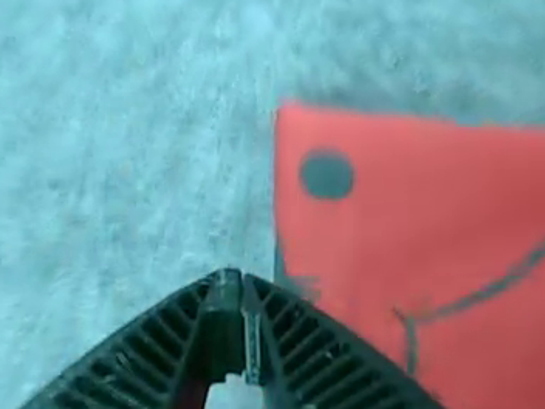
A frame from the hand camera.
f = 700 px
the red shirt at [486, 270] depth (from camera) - 0.14 m
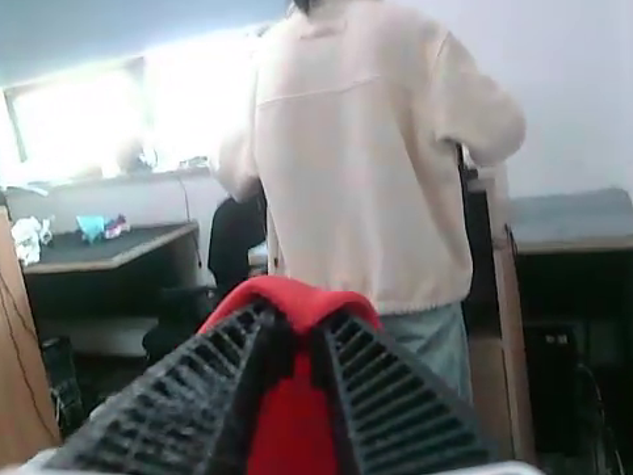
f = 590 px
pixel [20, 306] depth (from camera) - 1.97 m
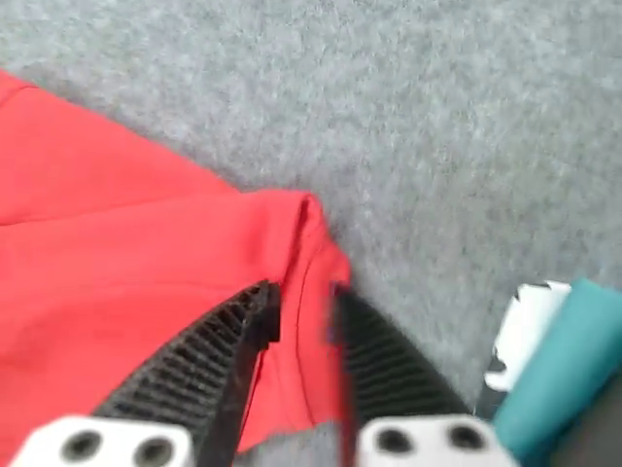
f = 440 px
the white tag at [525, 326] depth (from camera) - 0.18 m
